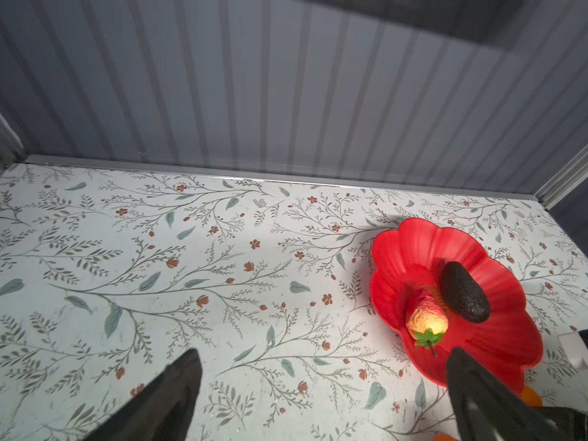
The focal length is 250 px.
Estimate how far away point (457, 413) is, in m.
0.086
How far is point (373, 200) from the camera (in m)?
0.524
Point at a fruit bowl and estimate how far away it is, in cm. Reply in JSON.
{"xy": [412, 251], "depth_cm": 43.5}
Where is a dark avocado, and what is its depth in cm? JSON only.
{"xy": [461, 291], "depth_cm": 36.8}
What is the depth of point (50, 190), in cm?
38.8
